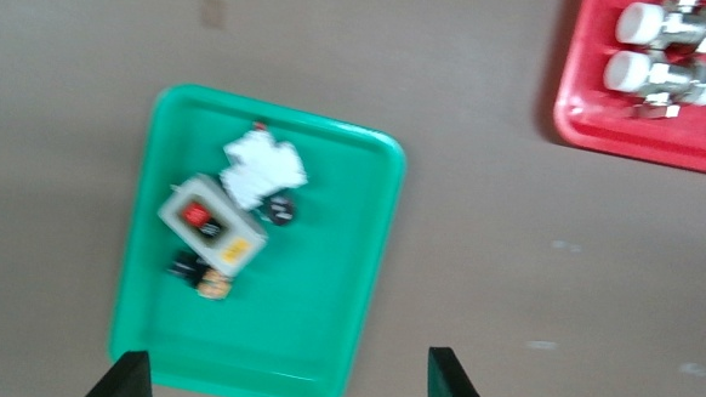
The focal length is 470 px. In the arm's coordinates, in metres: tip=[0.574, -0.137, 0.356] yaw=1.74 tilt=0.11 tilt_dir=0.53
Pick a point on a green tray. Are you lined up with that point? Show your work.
Green tray: pixel (275, 344)
Going straight down, the gripper lands at: (299, 181)
Offset right in the image ≈ -0.034 m
Offset up in the image ≈ -0.197 m
Image right, in the arm's axes = (cos(yaw), sin(yaw)) = (cos(1.74), sin(1.74)) = (-0.168, 0.986)
Image up, in the arm's axes = (-sin(yaw), cos(yaw)) = (-0.986, -0.168)
Move = offset right × image right + offset up × image up = -0.034 × (-0.168, 0.986) + (-0.197) × (-0.986, -0.168) = (0.200, 0.000) m
Target = tip + move = (0.574, -0.137) + (0.200, 0.000) = (0.774, -0.137) m
Distance to move = √(0.200² + 0.000²) = 0.200 m
Lined up (within 0.02 m)? 0.200 ≥ 0.02, so no
